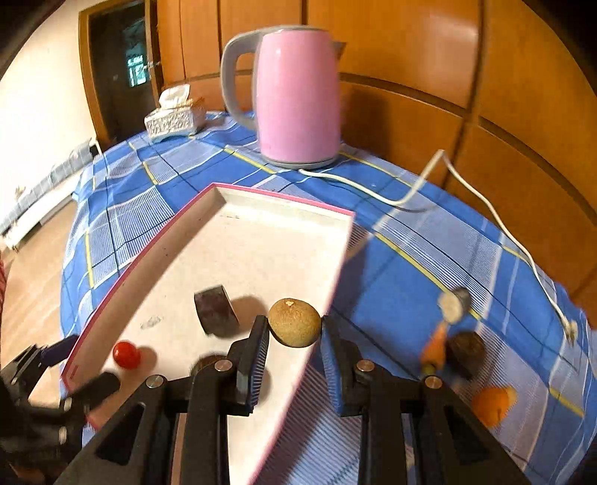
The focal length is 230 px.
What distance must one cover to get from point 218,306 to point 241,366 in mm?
90

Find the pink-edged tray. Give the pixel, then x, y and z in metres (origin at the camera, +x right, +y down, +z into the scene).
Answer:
(262, 224), at (-0.037, -0.042, 0.264)

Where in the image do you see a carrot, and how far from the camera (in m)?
(434, 346), 0.162 m

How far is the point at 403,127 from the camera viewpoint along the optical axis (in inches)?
13.43

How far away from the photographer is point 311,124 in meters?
0.299

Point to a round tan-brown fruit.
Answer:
(294, 327)

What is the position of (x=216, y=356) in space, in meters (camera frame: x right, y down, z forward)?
(-0.054, 0.066, 0.143)

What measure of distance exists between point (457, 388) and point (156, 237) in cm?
33.7

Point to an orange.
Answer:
(491, 403)

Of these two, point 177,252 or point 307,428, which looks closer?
point 307,428

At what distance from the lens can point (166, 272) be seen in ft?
0.714

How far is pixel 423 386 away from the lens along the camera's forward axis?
0.204 feet

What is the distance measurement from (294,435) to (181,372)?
0.100 meters

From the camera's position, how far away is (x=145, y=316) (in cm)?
18.3

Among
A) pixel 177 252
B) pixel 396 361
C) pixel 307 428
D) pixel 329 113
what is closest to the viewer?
pixel 307 428

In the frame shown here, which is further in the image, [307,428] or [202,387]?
[307,428]

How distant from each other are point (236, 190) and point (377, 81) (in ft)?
1.132

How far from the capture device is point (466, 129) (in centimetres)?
25.8

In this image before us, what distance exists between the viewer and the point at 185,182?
0.348 metres

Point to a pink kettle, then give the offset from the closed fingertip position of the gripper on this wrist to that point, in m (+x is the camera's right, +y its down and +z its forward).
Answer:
(294,100), offset (0.000, -0.265, 0.141)

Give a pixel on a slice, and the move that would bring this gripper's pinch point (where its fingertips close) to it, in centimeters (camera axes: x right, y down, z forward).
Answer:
(453, 304), offset (15.3, 0.6, 5.1)

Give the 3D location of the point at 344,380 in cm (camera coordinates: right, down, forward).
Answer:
(1.8, 4.1, 7.0)

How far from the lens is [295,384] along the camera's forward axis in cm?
13.2
